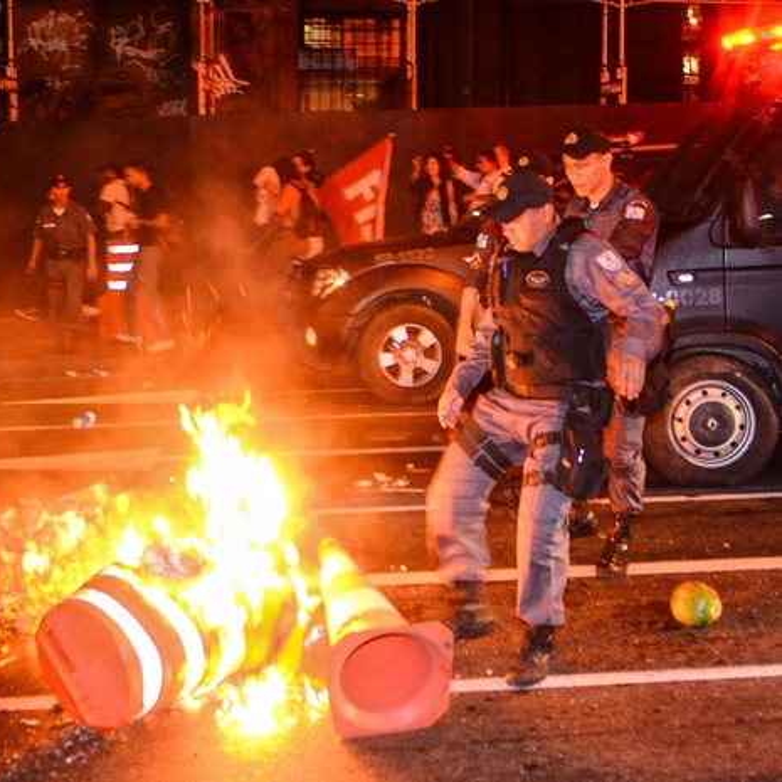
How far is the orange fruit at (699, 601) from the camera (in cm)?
616.8
